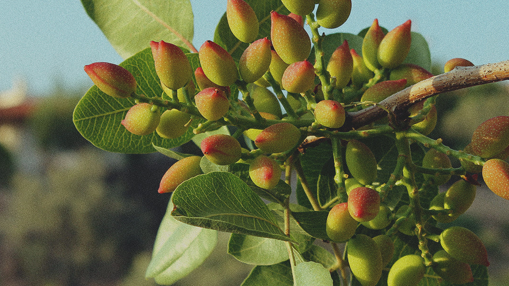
Q: Depth estimate for the spot at column 181, row 16, please. Report lengths in centimetres. Tell me briefly.
A: 34.4 cm or so.
Q: What's the spatial distance between the red-tipped pistachio at pixel column 289, row 38 and the green leaf at pixel column 113, row 110 (centimetres)? Tell me briefly.
A: About 8.7 cm apart.
Q: Distance between the spot at column 232, row 204 and the spot at column 181, row 16 please
Report lengths in centimetres. Tell me briefly.
A: The distance is about 11.5 cm.
Q: What is the depth value of the red-tipped pistachio at pixel column 289, row 38 (centimetres)? Tell me briefly.
A: Depth: 27.3 cm.
Q: Give the depth of the green leaf at pixel column 113, row 110 relative to the camera. Report lengths in centimetres. Tell me briefly.
A: 30.8 cm from the camera.
Q: Could you check if the spot at column 213, row 62 is closer to the camera than 54 cm?
A: Yes
